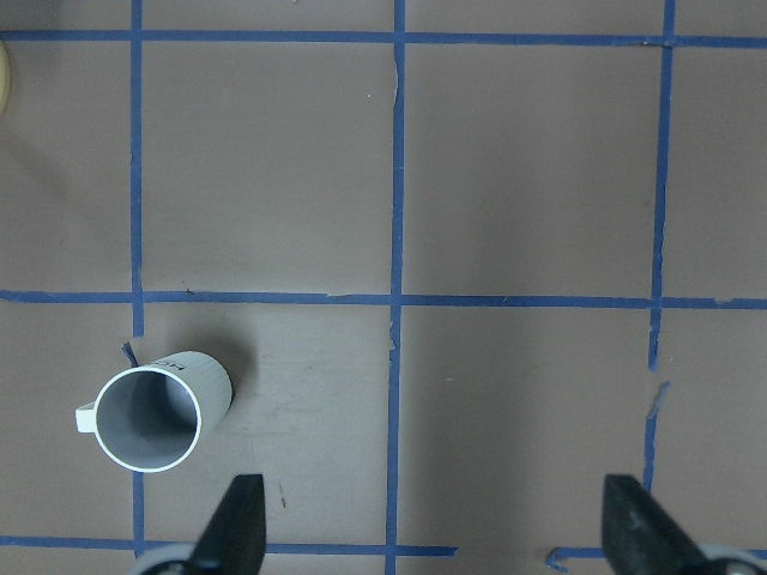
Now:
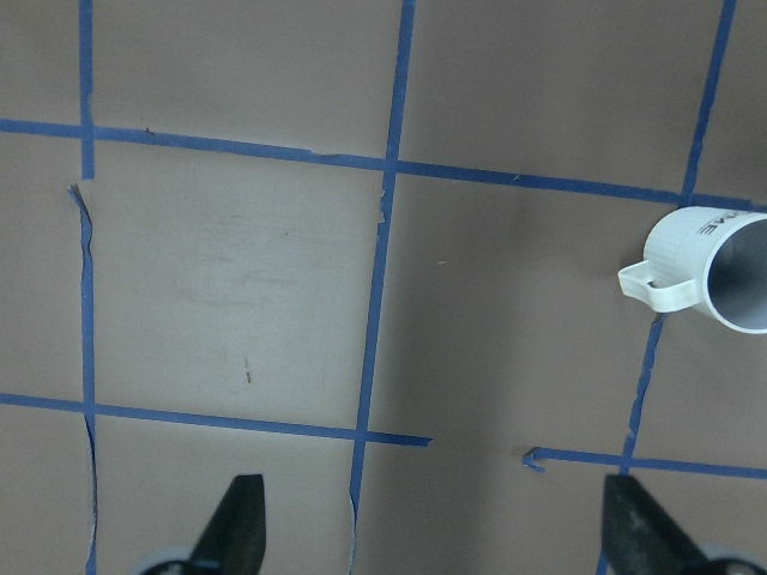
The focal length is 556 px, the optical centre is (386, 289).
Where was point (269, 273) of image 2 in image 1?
[296, 403]
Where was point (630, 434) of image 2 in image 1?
hidden
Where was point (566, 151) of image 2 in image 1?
[544, 274]
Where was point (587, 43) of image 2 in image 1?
[549, 185]
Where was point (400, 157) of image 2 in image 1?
[403, 292]
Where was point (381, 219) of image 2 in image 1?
[392, 347]
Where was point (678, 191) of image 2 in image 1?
[648, 296]
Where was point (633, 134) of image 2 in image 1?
[600, 254]
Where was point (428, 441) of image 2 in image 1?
[454, 550]
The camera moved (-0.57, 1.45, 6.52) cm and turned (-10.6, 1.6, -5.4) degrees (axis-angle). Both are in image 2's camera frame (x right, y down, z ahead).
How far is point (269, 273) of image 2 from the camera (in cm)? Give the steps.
In image 1: (296, 403)
Lens distortion: small
Corrected for the turn = (296, 403) rotated by (10.6, -1.6, 5.4) degrees = (276, 290)
Shift in y = 290 - 273 = 17 px
Pixels from centre = 290 - 289 = 1 px
Depth = (focal length * move down - pixels from centre * move ahead) / shift = (556 * 1.45 - 1 * 6.52) / 17 = (806.2 - 6.52) / 17 = 799.68 / 17 = 47.0 cm
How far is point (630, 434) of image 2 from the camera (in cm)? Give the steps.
In image 1: hidden, so can't triangulate
Estimated depth: about 50.0 cm
